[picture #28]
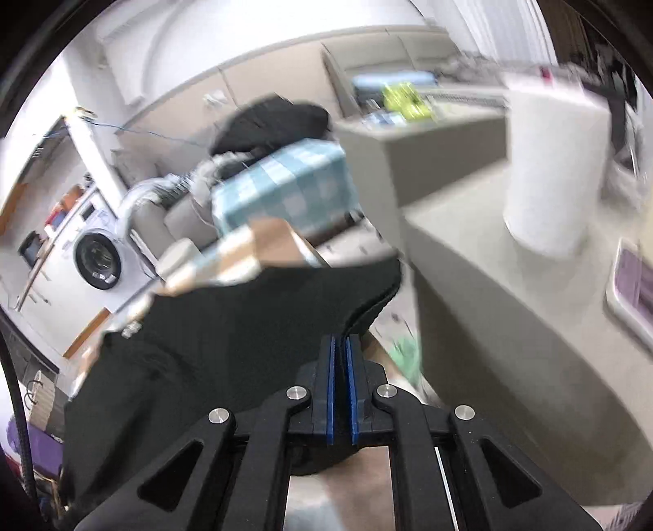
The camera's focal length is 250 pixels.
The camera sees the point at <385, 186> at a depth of 63.0 cm.
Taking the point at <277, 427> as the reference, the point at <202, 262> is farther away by 36.0 cm.
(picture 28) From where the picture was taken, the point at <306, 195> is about 101.2 cm away.
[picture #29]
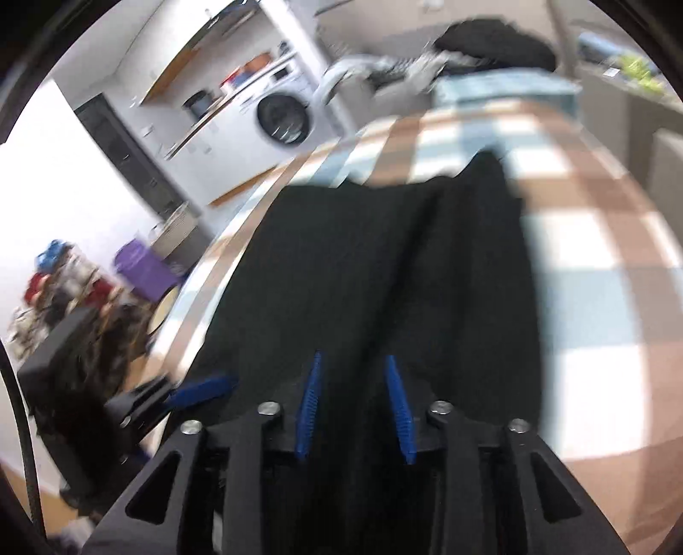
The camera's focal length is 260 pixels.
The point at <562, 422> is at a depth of 10.0 cm.
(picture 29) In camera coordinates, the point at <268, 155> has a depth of 228.3 cm.
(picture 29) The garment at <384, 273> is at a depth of 18.8 cm.
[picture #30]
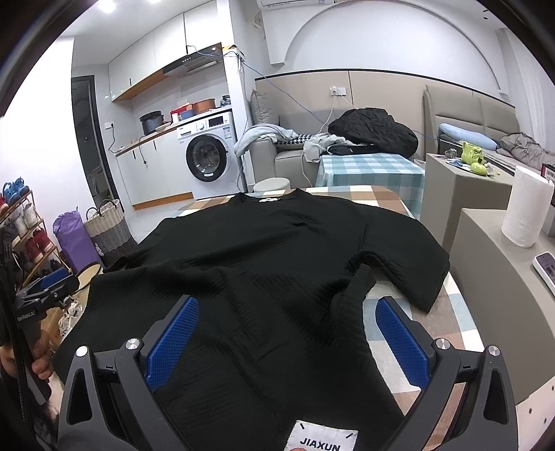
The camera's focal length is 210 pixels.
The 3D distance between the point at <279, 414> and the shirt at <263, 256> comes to 24.7 cm.
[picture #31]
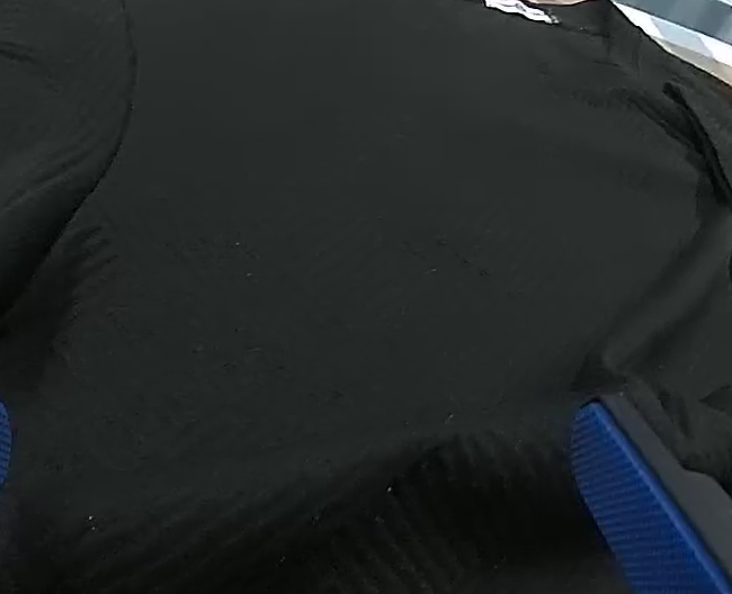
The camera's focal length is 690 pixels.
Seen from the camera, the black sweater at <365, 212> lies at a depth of 30.6 cm.
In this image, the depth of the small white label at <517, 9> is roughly 48.7 cm.
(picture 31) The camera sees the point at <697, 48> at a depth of 63.3 cm.
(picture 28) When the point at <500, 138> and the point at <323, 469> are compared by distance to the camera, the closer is the point at <323, 469>.
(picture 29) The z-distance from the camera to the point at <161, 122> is 223.5 cm.
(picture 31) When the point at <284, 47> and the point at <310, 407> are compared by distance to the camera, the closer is the point at <310, 407>.
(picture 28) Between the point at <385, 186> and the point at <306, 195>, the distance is 47.4 cm.
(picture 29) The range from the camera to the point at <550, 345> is 12.9 cm.
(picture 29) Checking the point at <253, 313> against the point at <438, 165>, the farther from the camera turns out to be the point at <438, 165>.
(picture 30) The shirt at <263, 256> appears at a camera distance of 35.3 cm.
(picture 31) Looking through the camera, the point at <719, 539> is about 8.0 cm away.
